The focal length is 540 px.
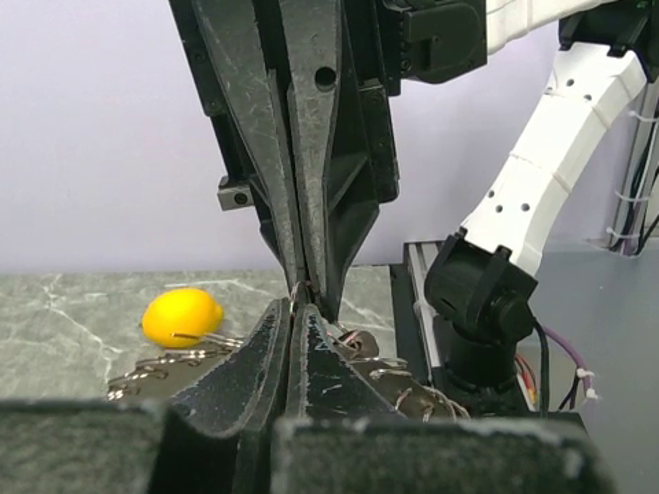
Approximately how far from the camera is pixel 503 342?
47.7 cm

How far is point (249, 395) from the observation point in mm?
84

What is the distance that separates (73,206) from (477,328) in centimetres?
61.9

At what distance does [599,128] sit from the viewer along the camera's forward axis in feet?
1.440

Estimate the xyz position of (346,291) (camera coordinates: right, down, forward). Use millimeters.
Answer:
(22, 58, 703)

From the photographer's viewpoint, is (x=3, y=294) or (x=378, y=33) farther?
(x=3, y=294)

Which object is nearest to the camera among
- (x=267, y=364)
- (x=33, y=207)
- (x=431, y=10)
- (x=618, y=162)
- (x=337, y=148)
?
(x=267, y=364)

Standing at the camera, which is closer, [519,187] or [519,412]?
[519,187]

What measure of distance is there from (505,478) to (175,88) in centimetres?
73.9

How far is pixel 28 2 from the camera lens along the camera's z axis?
2.160 ft

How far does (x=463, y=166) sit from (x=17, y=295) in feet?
2.121

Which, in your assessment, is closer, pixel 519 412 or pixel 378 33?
pixel 378 33

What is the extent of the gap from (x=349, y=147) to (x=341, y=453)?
0.186 metres

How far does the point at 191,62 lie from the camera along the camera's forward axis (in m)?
0.198

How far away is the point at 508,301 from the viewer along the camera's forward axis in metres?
0.446

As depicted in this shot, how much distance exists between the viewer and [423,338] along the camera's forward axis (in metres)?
0.609

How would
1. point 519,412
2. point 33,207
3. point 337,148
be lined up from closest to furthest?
point 337,148
point 519,412
point 33,207

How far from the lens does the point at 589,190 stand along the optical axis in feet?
2.417

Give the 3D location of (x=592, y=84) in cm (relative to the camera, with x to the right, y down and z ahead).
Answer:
(20.9, -12.9, 43.0)

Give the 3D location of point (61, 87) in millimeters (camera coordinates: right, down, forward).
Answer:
(-358, -213, 706)

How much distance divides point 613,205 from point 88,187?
2.431 feet

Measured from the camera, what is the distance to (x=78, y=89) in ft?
2.321

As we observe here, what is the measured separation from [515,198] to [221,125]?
0.309m
